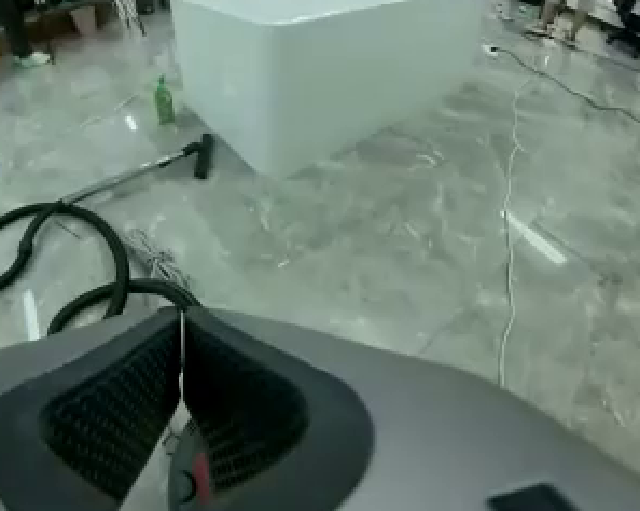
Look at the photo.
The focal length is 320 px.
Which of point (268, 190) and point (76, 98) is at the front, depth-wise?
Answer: Point (268, 190), it seems.
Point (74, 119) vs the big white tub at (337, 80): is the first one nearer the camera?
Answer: no
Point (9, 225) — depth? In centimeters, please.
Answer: Approximately 84.1 cm.
